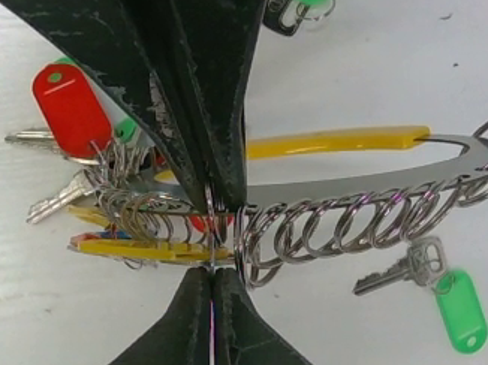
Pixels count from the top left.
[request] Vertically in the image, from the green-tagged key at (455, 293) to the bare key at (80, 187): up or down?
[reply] up
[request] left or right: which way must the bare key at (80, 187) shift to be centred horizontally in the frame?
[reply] right
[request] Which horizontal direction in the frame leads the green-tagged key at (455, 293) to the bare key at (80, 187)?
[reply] left
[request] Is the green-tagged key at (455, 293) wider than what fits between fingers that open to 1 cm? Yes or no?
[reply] yes
